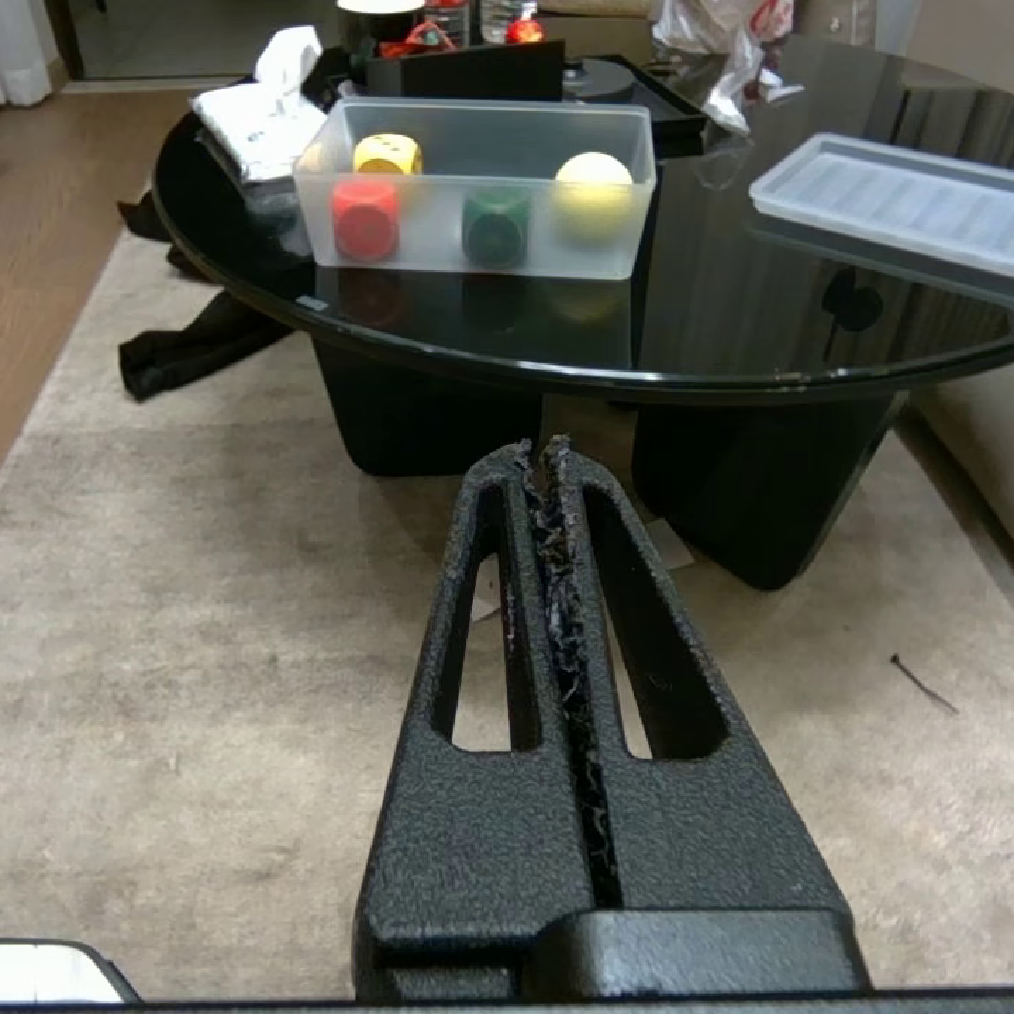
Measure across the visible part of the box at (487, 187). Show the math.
Real span: about 24.8 cm
Edges: (296, 180), (650, 194)
Apparent span = sqrt((650 - 296)^2 + (194 - 180)^2) = 354 px
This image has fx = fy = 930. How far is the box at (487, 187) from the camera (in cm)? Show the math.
Depth = focal length * real span / apparent span = 930 * 24.8 / 354 = 65.2 cm
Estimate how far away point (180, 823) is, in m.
0.80
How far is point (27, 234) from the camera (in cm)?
173.8
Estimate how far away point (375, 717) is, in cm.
88.5
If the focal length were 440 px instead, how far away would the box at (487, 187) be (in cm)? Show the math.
Depth = focal length * real span / apparent span = 440 * 24.8 / 354 = 30.8 cm
